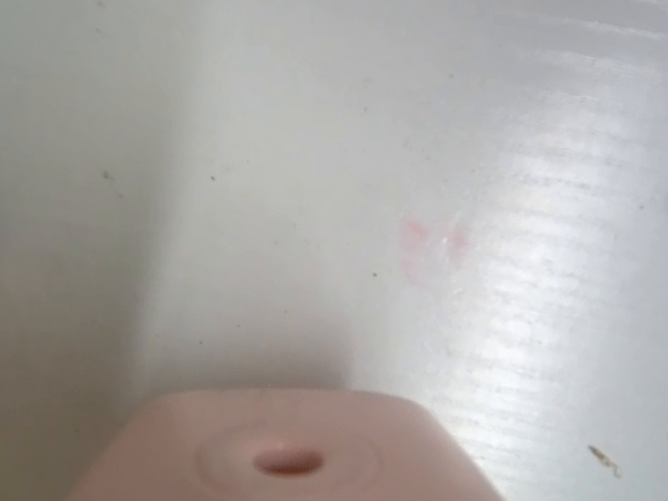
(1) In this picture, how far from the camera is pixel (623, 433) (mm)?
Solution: Approximately 116 mm.
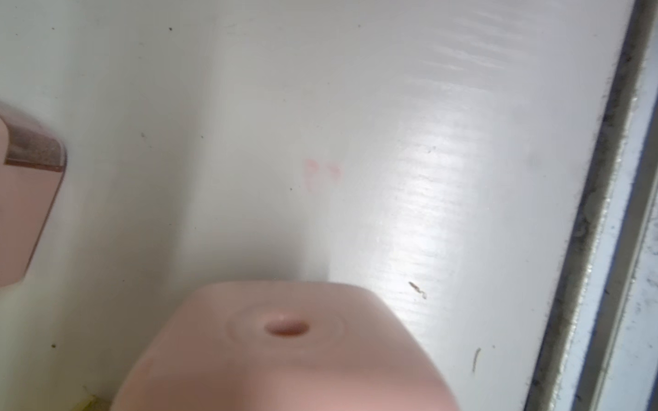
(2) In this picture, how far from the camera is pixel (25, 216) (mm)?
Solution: Approximately 106 mm.
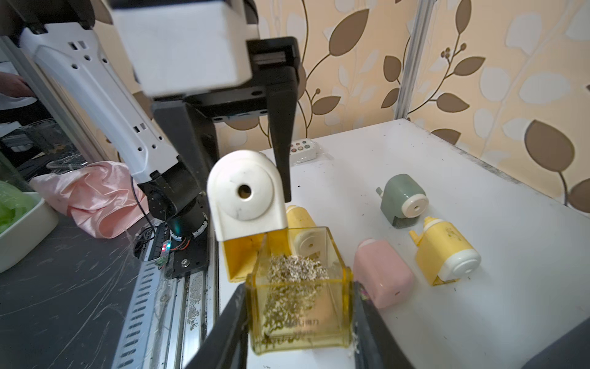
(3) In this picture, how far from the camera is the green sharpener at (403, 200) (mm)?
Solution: Approximately 367 mm.
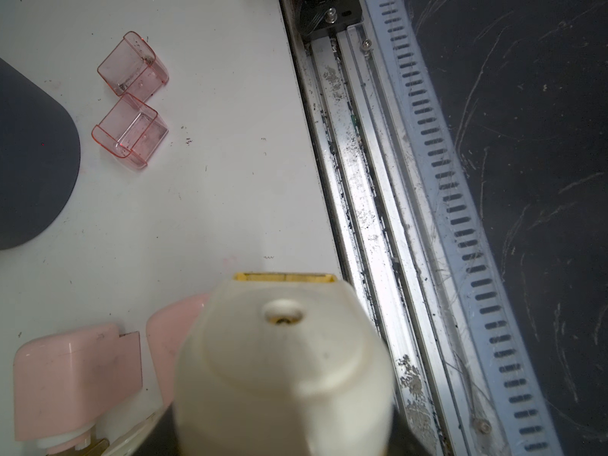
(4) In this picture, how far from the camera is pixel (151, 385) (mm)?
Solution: Approximately 240 mm.
